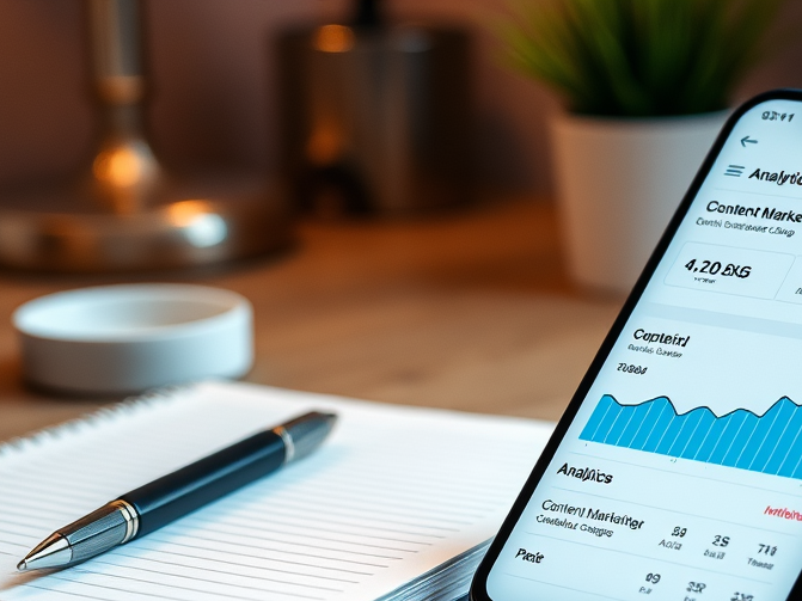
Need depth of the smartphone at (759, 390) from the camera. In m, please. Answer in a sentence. Relative to the camera, the smartphone at (759, 390) sits at a depth of 0.498 m.
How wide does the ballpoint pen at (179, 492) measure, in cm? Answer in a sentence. The span of the ballpoint pen at (179, 492) from edge to edge is 1.1 cm.
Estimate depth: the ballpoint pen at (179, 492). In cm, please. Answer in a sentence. Relative to the camera, the ballpoint pen at (179, 492) sits at a depth of 53.4 cm.
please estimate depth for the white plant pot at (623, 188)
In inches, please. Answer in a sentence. The camera sees the white plant pot at (623, 188) at a depth of 31.0 in.
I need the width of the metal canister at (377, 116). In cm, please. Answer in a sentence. From the image, the width of the metal canister at (377, 116) is estimated at 9.3 cm.
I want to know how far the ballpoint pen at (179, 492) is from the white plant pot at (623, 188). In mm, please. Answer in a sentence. The direct distance between the ballpoint pen at (179, 492) and the white plant pot at (623, 188) works out to 303 mm.
